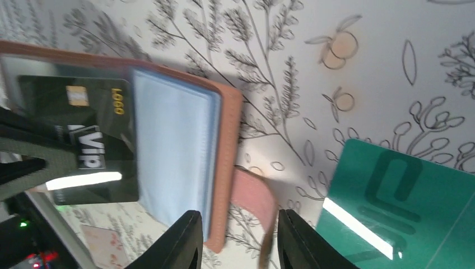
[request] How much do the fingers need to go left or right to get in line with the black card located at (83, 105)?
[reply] 9.3 centimeters left.
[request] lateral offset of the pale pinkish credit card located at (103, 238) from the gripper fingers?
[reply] 14.8 centimeters left.
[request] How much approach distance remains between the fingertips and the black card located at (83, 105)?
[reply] 5.7 centimeters.
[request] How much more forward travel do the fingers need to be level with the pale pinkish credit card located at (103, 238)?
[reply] 10.6 centimeters.
